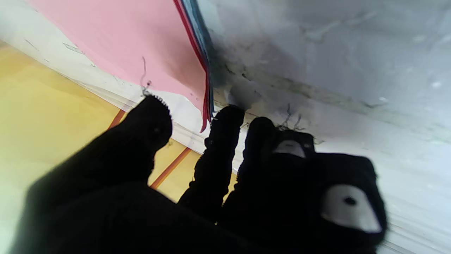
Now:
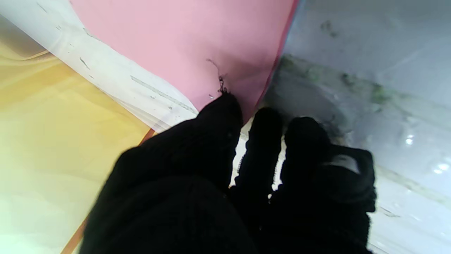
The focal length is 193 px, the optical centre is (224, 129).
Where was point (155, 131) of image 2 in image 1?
[125, 112]
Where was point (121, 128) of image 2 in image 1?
[90, 112]
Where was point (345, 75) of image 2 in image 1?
moved
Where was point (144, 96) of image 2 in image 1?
[90, 67]
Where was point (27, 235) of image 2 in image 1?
[4, 223]
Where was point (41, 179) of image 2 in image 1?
[11, 169]
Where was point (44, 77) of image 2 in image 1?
[3, 69]
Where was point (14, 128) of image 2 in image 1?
out of view
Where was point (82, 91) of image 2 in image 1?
[45, 78]
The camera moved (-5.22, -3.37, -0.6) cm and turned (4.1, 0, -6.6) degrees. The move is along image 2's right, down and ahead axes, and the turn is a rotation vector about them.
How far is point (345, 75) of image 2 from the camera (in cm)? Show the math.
In image 1: it moved, so can't triangulate
Depth: about 7.0 cm
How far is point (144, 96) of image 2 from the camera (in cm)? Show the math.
In image 1: (90, 67)
Lens distortion: small
Without the rotation = (90, 67) rotated by (-4.1, 0, 6.6) degrees = (100, 67)
Shift in x = 100 - 144 = -44 px
Pixels from centre = 100 - 224 = -124 px
Depth = (focal length * move right - pixels from centre * move ahead) / shift = (193 * (-5.22) - (-124) * (-0.6)) / (-44) = (-1007.46 - 74.4) / (-44) = -1081.86 / (-44) = 24.6 cm
